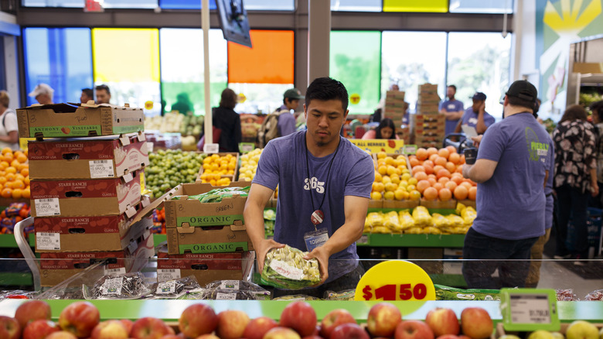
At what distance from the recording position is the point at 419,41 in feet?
39.3

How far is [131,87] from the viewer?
11805 mm

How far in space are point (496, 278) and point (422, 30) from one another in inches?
428

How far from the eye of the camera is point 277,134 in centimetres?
612

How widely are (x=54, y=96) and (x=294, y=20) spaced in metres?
6.69

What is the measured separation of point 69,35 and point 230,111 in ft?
25.3

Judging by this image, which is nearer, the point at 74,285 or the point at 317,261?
the point at 317,261

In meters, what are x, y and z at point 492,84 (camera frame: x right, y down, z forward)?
(5.23, -2.32, 12.23)

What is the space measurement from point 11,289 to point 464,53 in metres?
12.0

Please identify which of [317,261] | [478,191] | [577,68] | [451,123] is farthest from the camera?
[451,123]

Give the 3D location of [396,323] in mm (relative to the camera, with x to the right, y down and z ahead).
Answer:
(262, 422, 1225)

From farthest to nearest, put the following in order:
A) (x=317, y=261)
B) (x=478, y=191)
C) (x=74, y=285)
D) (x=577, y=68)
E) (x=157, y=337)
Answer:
(x=577, y=68) → (x=478, y=191) → (x=74, y=285) → (x=317, y=261) → (x=157, y=337)

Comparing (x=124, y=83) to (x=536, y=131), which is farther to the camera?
(x=124, y=83)

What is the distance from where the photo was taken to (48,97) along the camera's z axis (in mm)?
5945

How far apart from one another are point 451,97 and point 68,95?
979 centimetres

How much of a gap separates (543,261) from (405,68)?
415 inches

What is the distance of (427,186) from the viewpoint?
446cm

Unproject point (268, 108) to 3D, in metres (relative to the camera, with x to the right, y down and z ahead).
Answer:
(-0.81, -1.50, 11.05)

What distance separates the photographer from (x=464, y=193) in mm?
4367

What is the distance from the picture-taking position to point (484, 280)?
2.20 metres

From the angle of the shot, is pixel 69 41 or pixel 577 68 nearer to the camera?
pixel 577 68

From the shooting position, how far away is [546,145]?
3047 mm

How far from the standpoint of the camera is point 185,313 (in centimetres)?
121
